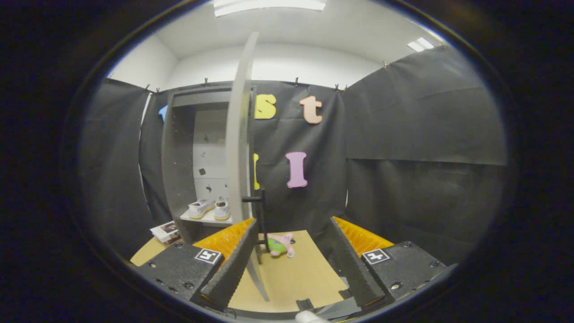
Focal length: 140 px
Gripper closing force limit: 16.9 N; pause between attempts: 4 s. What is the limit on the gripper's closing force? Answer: 16.9 N
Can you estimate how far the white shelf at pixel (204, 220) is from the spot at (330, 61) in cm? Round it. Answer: Somewhere around 190 cm.
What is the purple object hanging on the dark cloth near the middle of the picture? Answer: A letter I
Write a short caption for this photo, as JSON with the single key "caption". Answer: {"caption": "A two-fingered gripper facing an open grey cabinet with white shoes inside"}
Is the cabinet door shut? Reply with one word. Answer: No
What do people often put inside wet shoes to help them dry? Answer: Crumpled newspaper
